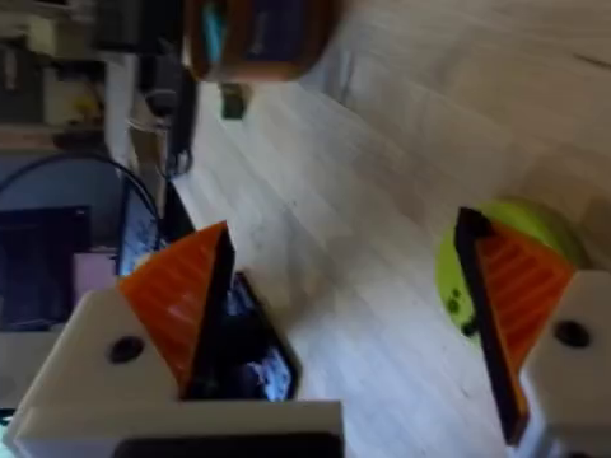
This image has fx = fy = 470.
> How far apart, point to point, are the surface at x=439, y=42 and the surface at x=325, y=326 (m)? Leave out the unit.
0.281
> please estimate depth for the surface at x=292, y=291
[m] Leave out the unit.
0.531
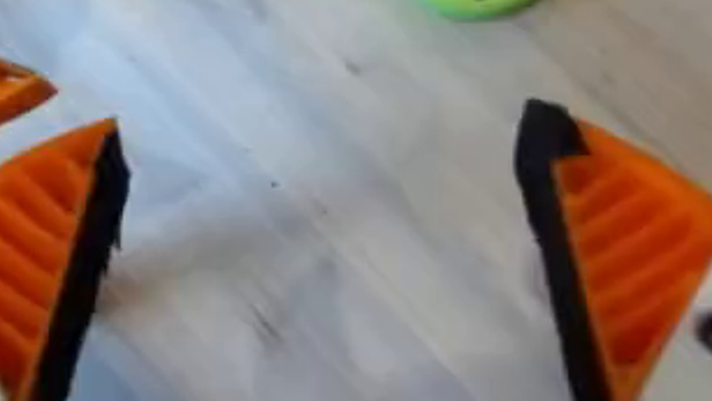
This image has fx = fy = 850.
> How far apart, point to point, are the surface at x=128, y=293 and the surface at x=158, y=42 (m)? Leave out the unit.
0.140
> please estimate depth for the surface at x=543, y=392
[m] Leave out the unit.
0.422
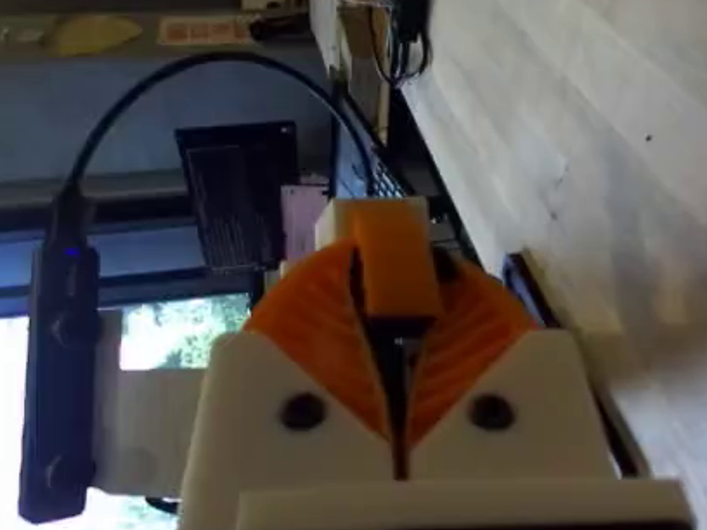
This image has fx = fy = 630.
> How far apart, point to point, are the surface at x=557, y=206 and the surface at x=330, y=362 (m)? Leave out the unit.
0.323
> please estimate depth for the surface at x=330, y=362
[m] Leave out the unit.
0.159
